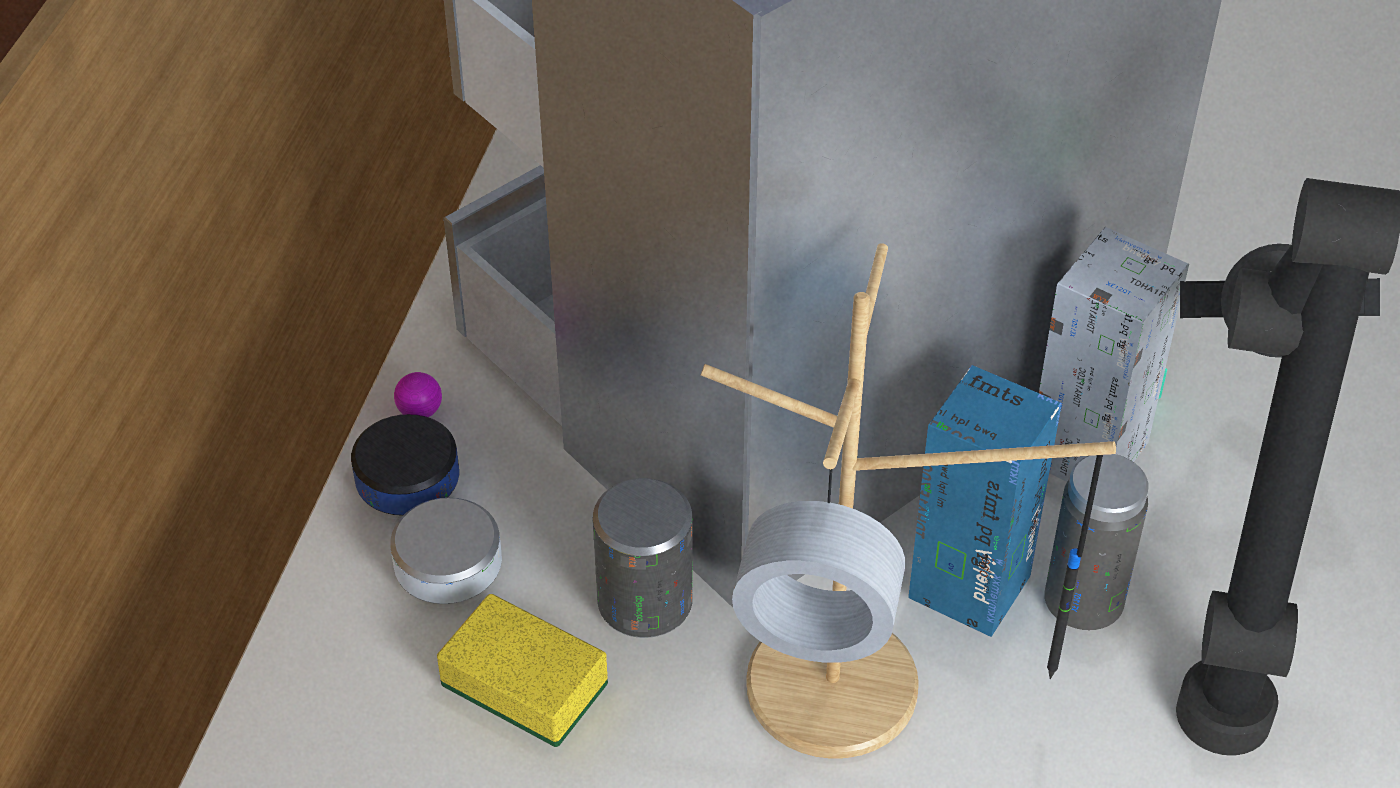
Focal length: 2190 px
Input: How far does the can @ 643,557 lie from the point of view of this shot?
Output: Close to 1.60 m.
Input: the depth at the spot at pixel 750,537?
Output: Maybe 1.37 m.
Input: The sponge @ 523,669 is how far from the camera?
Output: Around 1.62 m.
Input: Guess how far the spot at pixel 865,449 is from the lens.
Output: Roughly 1.67 m.
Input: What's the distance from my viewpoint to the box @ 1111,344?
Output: Looks like 1.66 m.
